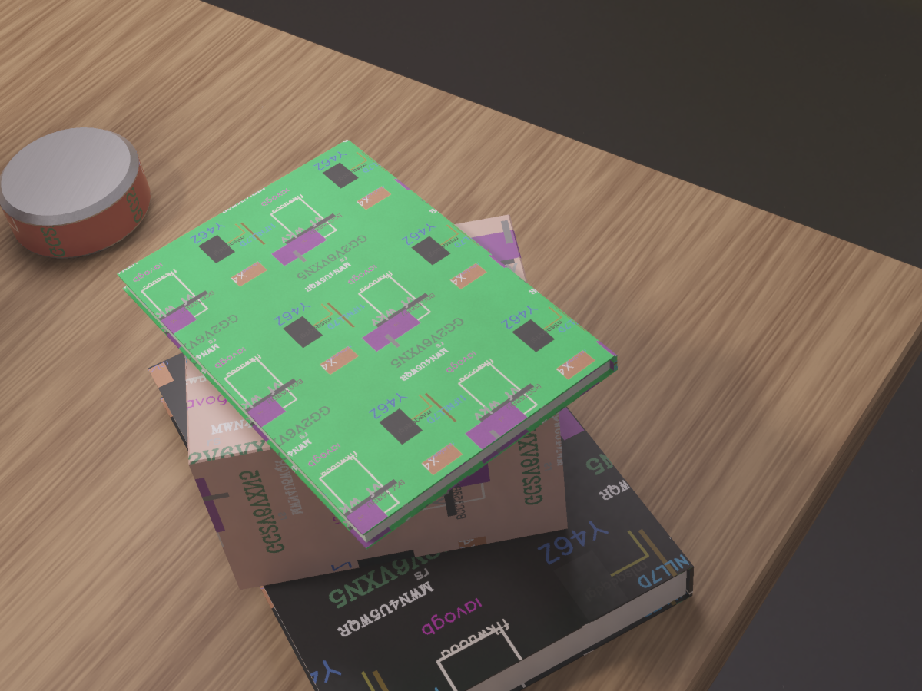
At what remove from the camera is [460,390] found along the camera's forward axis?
0.569m

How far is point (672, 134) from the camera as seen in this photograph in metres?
1.759

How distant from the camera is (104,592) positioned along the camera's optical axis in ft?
2.239

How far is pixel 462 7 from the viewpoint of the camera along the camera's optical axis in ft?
6.488

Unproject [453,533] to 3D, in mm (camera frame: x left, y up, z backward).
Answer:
(3, -85, -638)

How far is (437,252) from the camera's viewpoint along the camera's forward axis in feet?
2.041

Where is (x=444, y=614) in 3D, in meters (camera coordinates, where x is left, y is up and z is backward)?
(0.007, -0.119, -0.626)

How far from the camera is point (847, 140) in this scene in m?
1.721

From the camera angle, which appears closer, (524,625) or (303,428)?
(303,428)

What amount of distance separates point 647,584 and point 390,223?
197 millimetres

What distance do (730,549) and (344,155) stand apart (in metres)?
0.259

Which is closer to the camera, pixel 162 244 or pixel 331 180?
pixel 331 180

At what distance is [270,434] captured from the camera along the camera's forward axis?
22.21 inches

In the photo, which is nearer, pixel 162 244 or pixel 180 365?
pixel 180 365

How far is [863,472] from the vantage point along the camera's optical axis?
140.3 cm

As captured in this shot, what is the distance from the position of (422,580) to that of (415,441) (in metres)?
0.108

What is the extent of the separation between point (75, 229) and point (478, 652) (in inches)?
14.43

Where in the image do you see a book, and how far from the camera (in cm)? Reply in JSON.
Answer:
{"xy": [366, 336], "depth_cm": 59.4}
